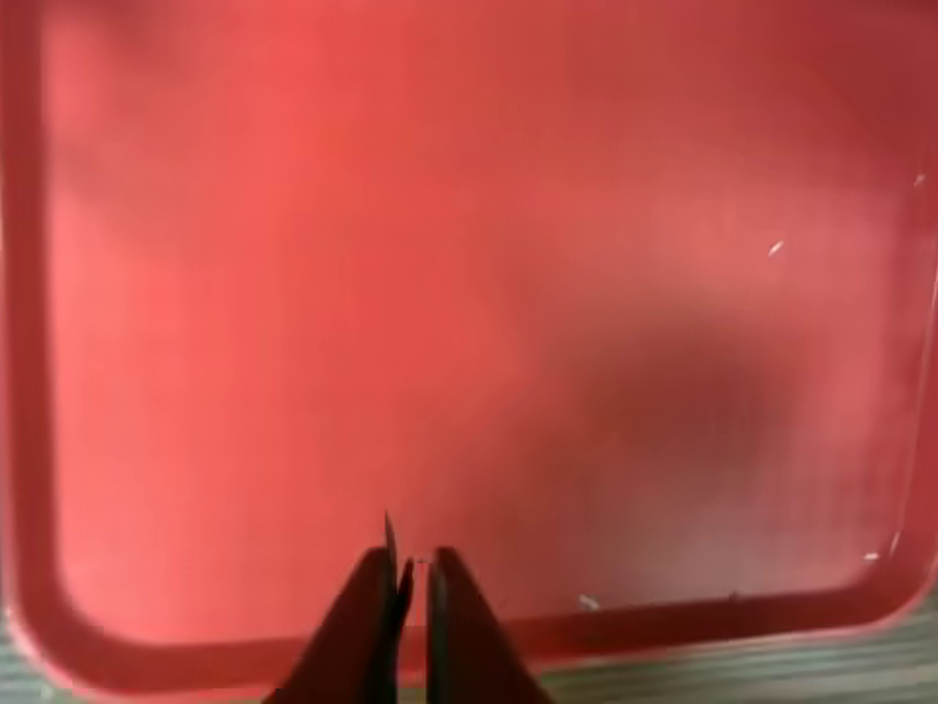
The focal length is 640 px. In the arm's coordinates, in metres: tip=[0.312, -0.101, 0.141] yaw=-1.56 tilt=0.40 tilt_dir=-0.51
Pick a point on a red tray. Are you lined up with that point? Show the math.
Red tray: at (473, 294)
Spot straight below the gripper: (333, 395)
Gap right in the image ≈ 0.054 m
Gap up in the image ≈ 0.039 m
Image right, in the arm's axes = (cos(yaw), sin(yaw)) = (cos(-1.56), sin(-1.56)) = (0.011, -1.000)
Image up, in the arm's axes = (-sin(yaw), cos(yaw)) = (1.000, 0.011)
Move = gap right · image right + gap up · image up = 0.054 · (0.011, -1.000) + 0.039 · (1.000, 0.011) = (0.040, -0.054) m
New position = tip + move = (0.312, -0.101) + (0.040, -0.054) = (0.352, -0.155) m
Length of the move = √(0.040² + (-0.054)²) = 0.067 m
Lined up (within 0.02 m)? 0.067 ≥ 0.02, so no
